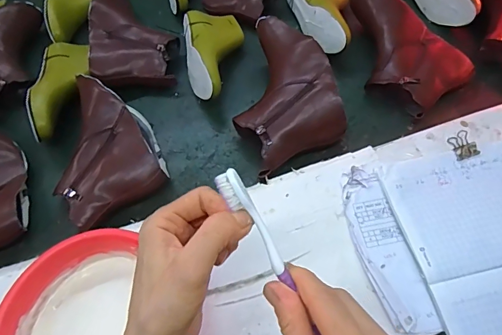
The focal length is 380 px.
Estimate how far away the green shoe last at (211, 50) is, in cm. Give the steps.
Opposite edges: (200, 11), (208, 100)
Physical size ≈ 16.3 cm
Apparent size = √((208 - 200)² + (100 - 11)²) = 89 px
Distance = focal length · physical size / apparent size = 380 · 16.3 / 89 = 69.6 cm
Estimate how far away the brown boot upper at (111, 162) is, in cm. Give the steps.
Opposite edges: (76, 77), (146, 196)
Physical size ≈ 21.2 cm
Apparent size = √((146 - 76)² + (196 - 77)²) = 138 px
Distance = focal length · physical size / apparent size = 380 · 21.2 / 138 = 58.4 cm
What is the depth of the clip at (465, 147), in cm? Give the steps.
Opposite edges: (459, 131), (473, 156)
Physical size ≈ 4.1 cm
Apparent size = √((473 - 459)² + (156 - 131)²) = 29 px
Distance = focal length · physical size / apparent size = 380 · 4.1 / 29 = 53.7 cm
